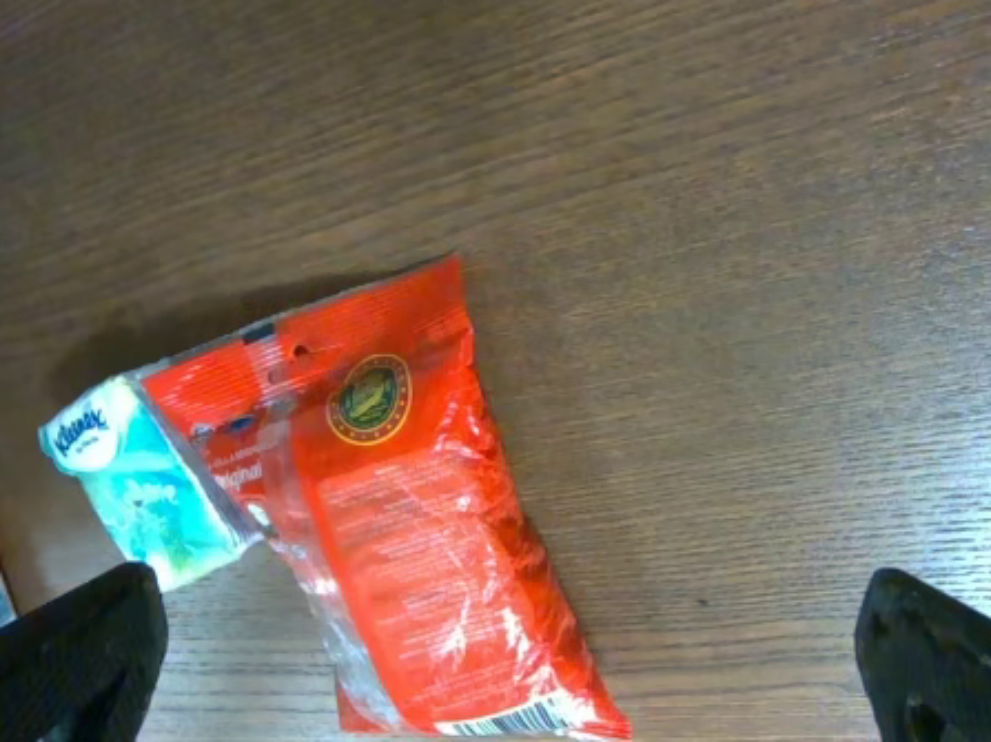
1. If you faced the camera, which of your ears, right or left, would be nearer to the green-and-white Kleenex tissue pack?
Right.
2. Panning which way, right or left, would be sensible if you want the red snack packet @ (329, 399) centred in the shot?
Left.
